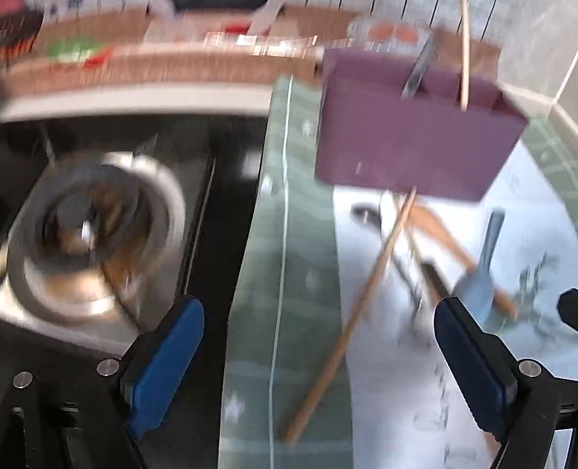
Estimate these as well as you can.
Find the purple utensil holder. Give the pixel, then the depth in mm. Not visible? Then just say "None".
[414, 133], 245 mm
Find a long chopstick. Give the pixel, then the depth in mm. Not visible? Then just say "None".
[354, 316], 225 mm
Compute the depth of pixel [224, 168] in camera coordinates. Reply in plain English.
Pixel [224, 168] is at a depth of 307 mm.
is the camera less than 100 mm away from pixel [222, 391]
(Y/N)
N
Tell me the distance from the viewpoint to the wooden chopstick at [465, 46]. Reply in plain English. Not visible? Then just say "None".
Seen from the camera, the wooden chopstick at [465, 46] lies at a depth of 252 mm.
